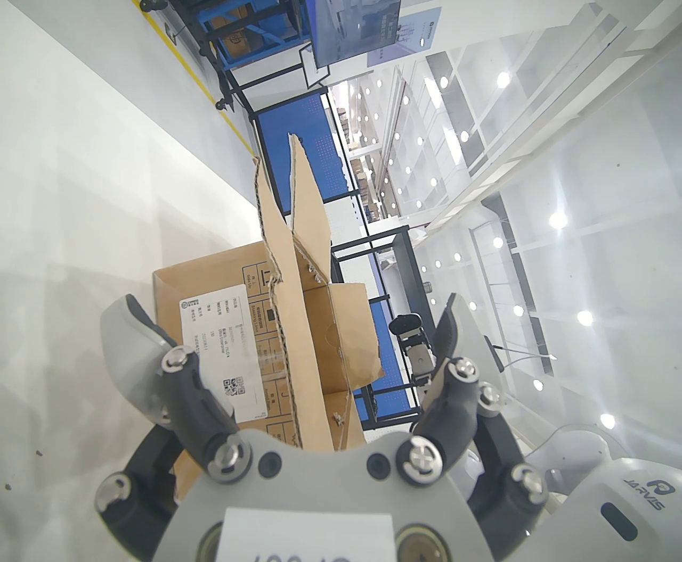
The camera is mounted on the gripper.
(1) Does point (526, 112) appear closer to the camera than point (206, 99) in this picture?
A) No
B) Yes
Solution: A
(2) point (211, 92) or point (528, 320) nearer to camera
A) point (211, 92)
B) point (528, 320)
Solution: A
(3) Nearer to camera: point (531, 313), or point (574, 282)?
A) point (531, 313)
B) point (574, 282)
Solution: B
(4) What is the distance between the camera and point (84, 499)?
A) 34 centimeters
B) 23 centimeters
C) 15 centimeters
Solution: C
